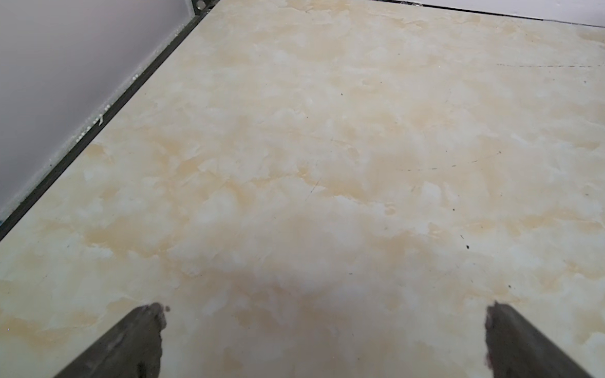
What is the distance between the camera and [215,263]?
0.658ft

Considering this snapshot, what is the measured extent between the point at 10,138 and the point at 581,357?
0.387m

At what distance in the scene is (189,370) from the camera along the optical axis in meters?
0.173

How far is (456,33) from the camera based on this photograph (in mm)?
329

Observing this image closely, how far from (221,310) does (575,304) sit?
0.597 feet

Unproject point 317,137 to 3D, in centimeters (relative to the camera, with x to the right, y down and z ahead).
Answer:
(1.1, -3.7, 25.1)

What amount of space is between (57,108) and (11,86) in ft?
0.128

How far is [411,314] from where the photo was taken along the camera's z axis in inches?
7.22

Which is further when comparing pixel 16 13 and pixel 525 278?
pixel 16 13

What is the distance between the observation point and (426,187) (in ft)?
0.738

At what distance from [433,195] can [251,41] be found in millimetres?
220

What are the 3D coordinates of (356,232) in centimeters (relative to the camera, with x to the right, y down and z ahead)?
(3.2, 2.2, 20.8)

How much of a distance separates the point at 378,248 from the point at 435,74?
0.172 metres

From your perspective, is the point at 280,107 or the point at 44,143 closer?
the point at 280,107

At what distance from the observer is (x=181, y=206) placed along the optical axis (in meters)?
0.222

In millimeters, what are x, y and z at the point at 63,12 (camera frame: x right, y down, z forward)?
(-201, -139, 279)

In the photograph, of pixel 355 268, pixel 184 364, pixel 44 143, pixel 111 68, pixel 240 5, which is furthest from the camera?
pixel 240 5

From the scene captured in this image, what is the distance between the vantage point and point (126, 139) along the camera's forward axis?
10.01 inches

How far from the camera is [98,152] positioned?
0.814 ft

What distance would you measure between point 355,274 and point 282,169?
81 millimetres

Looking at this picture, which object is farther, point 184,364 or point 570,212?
point 570,212

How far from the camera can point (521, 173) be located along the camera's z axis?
0.753ft

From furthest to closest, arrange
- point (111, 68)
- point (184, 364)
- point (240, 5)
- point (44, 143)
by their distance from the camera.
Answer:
point (240, 5), point (111, 68), point (44, 143), point (184, 364)
